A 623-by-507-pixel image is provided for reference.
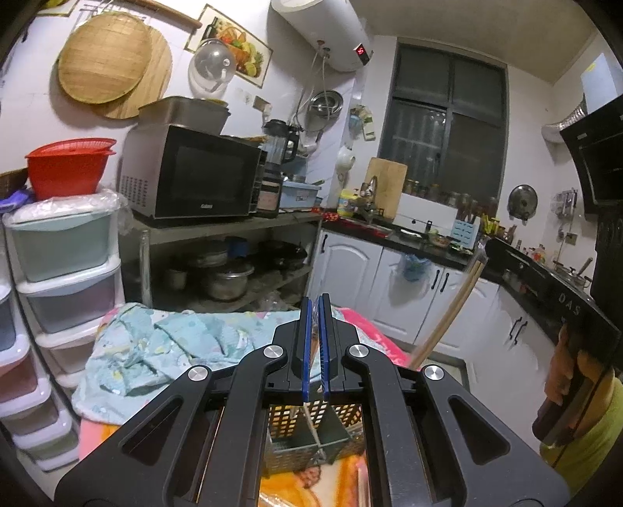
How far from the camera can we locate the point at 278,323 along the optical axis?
0.650m

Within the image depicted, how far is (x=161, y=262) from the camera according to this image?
34.73 inches

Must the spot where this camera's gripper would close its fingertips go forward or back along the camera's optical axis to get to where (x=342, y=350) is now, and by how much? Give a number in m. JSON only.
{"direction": "back", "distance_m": 0.047}

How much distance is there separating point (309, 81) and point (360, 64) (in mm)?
421

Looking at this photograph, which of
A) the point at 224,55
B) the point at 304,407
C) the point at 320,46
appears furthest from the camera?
the point at 320,46

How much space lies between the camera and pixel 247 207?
0.857 metres

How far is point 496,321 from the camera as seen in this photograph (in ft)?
3.446

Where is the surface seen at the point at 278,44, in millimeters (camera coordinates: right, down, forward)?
(-204, -1272, 1089)

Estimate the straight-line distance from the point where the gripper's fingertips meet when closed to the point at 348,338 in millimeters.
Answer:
43

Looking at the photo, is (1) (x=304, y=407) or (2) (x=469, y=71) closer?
(1) (x=304, y=407)

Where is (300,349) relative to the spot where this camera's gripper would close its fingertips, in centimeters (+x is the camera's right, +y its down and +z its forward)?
(-0.4, 0.2, -4.8)

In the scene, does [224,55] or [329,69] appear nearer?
[224,55]

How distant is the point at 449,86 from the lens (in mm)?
1585

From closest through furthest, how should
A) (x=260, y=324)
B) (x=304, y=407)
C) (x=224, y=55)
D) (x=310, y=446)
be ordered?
(x=310, y=446)
(x=304, y=407)
(x=260, y=324)
(x=224, y=55)

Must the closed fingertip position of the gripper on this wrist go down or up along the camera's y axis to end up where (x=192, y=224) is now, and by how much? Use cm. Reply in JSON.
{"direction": "up", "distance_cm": 10.7}

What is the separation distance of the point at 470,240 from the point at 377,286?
90.9 cm

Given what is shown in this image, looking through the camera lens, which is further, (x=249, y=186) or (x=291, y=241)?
(x=291, y=241)

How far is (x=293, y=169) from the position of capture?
1398 mm

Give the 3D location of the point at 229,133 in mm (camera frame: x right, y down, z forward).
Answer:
(-425, -598, 1103)

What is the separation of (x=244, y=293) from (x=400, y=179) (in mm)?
1485

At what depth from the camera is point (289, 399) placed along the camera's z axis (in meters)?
0.066

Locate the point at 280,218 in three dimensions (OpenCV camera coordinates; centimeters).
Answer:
(-14.4, -14.5, 113.1)

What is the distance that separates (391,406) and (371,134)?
2129mm

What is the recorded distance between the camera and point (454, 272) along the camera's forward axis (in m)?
1.260

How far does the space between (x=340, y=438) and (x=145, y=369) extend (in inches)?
14.29

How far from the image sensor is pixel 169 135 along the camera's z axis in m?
0.489

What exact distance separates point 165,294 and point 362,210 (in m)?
1.491
